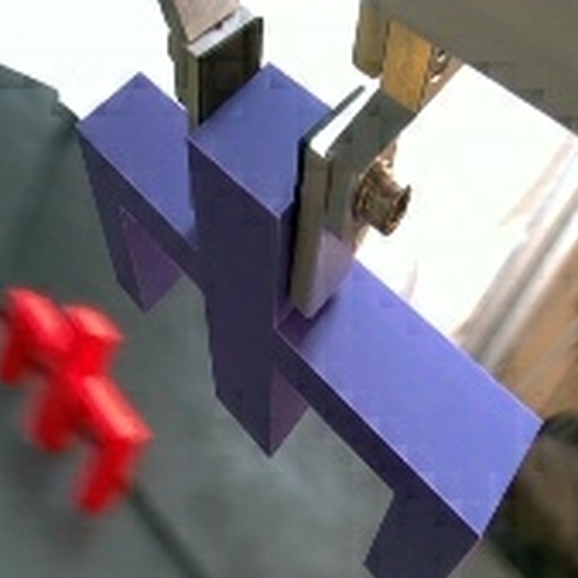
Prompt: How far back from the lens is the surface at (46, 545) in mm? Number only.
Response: 383

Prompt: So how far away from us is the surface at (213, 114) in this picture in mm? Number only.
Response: 134

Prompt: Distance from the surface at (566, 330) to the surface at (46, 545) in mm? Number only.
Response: 1762

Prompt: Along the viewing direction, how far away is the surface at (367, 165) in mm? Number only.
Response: 111

